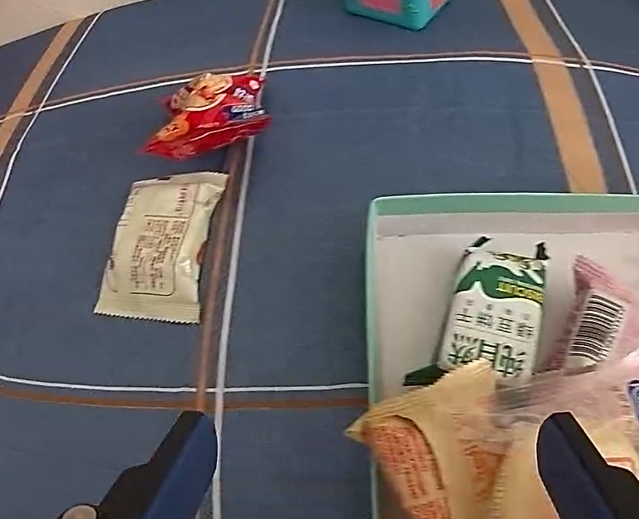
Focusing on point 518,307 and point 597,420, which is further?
point 518,307

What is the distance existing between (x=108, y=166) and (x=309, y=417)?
0.214 meters

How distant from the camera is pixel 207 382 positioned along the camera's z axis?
0.746 ft

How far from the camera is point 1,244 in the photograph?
11.37 inches

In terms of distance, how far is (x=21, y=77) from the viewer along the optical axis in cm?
39.4

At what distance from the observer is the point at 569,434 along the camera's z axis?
0.090 m

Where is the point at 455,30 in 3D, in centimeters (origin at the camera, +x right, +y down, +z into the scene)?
(10.0, -18.0, 34.1)

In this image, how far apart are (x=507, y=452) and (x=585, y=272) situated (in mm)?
109

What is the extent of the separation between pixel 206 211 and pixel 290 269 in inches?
2.26

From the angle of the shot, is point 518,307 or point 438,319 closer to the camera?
point 518,307

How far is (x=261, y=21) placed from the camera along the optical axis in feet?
1.212

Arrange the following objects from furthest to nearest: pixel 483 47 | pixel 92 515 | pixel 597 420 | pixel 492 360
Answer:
pixel 483 47
pixel 492 360
pixel 597 420
pixel 92 515

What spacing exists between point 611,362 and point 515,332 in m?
0.043

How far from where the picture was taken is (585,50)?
0.317m

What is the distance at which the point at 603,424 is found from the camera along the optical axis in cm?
12.6

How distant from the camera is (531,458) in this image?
12.8cm

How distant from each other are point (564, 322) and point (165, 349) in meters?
0.200

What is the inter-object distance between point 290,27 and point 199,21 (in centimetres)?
8.9

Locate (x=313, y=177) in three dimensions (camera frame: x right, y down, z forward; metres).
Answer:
(-0.004, -0.047, 0.278)

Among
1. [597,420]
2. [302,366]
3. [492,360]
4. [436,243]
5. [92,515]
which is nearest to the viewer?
[92,515]

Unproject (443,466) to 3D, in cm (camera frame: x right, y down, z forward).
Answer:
(4.0, 6.8, 14.8)

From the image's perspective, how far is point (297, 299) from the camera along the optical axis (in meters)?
0.243

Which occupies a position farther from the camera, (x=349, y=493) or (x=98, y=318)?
(x=98, y=318)
